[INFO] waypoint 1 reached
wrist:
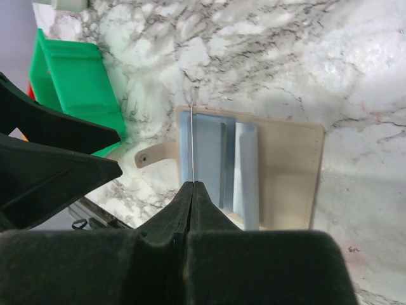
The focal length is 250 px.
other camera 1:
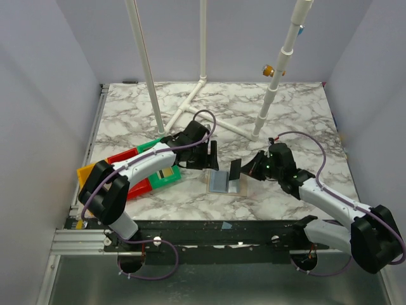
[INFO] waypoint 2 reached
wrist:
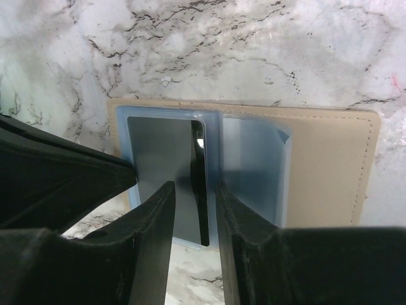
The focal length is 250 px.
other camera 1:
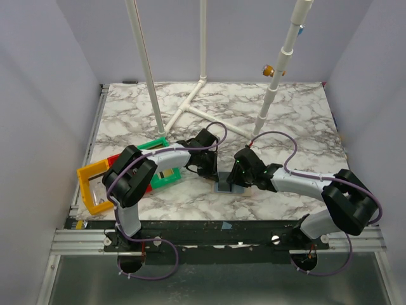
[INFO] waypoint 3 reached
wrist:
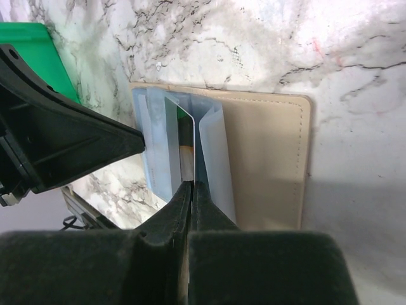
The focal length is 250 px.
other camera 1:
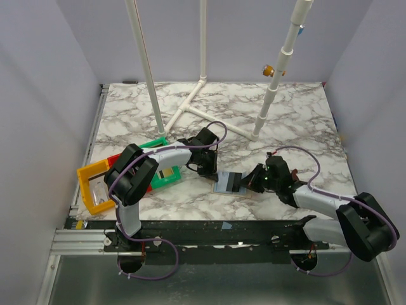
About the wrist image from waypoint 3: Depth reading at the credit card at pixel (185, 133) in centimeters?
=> 17.3
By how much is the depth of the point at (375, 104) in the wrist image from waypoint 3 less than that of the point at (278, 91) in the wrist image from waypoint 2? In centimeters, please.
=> 3.6
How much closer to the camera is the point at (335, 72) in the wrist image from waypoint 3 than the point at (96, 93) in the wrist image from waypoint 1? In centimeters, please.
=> 26.4
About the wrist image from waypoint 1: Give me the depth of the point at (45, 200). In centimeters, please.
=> 17.8
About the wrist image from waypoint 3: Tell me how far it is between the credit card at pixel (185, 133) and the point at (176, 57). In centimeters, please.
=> 5.0
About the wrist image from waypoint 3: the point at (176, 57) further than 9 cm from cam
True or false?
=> True.
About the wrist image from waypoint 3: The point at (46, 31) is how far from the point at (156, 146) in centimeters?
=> 26.8
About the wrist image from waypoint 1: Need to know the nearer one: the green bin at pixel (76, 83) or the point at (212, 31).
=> point at (212, 31)
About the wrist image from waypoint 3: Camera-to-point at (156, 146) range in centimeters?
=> 20.1
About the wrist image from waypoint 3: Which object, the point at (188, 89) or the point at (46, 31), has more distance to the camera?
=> point at (46, 31)
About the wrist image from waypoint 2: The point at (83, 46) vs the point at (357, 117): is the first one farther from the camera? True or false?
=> True.
